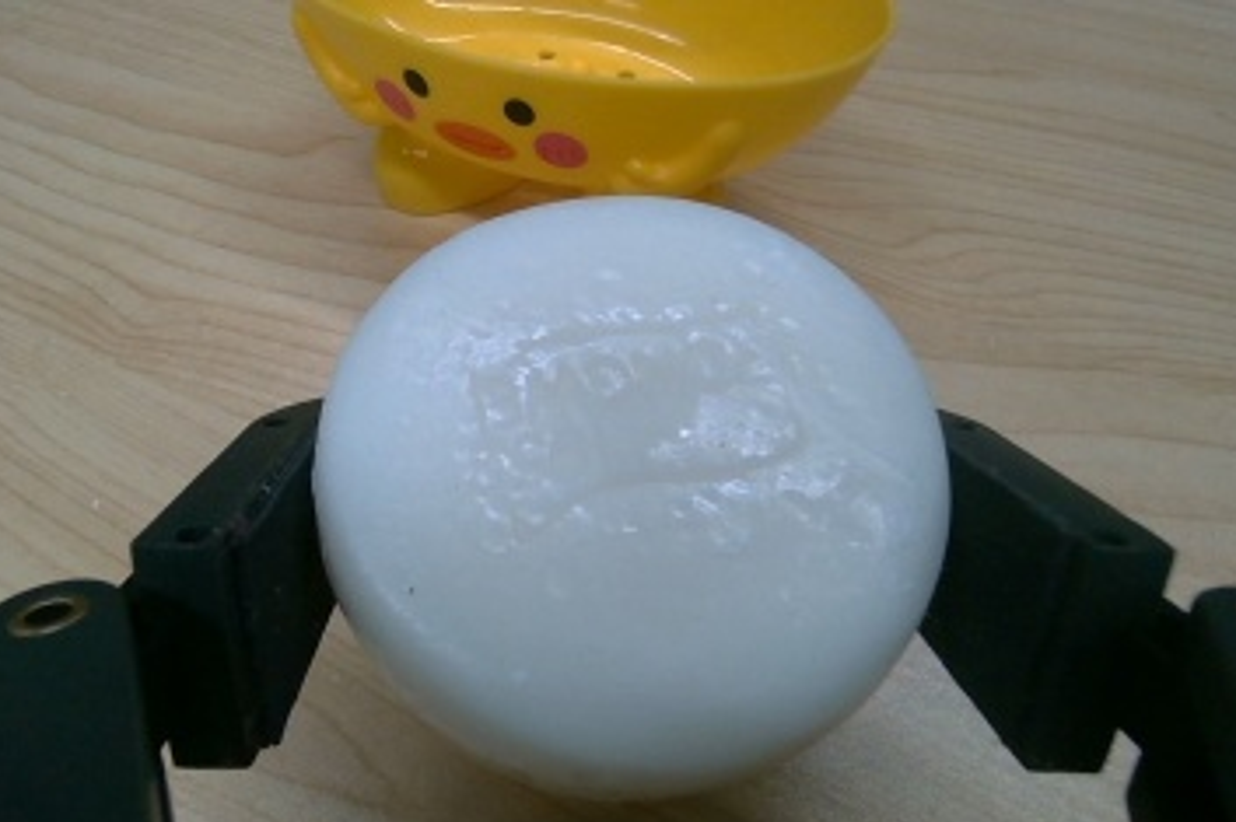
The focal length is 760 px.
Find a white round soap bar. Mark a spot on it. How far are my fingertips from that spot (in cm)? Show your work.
Where the fingertips would meet: pixel (605, 463), depth: about 11.2 cm
White round soap bar: pixel (632, 466), depth: about 7.1 cm
Forward = object depth - fingertip depth = 7.1 - 11.2 = -4.1 cm
Right of the fingertips: about -0.1 cm
Down from the fingertips: about -0.2 cm
Distance = sqrt(forward^2 + right^2 + down^2) = sqrt((-4.1)^2 + (-0.1)^2 + (-0.2)^2) = 4.1 cm
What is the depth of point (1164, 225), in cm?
17.7
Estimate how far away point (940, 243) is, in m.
0.177
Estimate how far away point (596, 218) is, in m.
0.083
